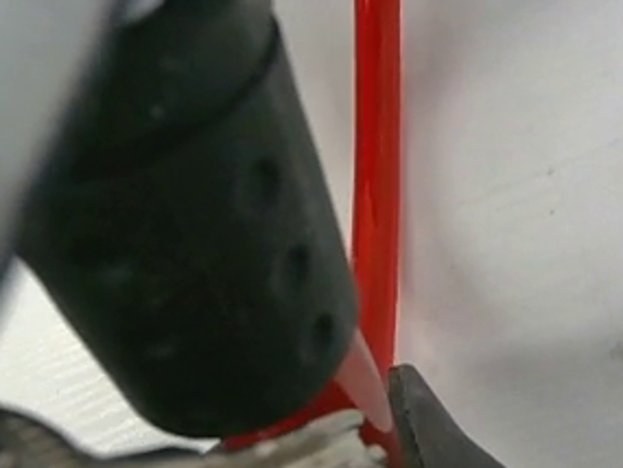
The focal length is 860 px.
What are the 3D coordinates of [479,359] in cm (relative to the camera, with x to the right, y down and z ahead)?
(4.4, 3.3, 21.9)

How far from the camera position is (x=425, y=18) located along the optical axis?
0.816 ft

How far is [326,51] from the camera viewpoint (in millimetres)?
253

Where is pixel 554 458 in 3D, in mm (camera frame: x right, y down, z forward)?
(61, 56, 208)

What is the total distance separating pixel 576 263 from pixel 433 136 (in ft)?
0.172

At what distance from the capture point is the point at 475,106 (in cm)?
23.8

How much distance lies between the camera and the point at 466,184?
233mm

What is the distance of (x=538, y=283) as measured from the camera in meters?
0.221

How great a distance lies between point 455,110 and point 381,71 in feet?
0.077

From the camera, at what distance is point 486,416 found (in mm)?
215

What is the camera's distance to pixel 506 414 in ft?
0.702

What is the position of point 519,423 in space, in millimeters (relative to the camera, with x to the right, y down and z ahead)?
(53, 48, 213)

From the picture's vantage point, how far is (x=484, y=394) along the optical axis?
216 millimetres

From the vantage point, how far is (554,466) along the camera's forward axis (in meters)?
0.208
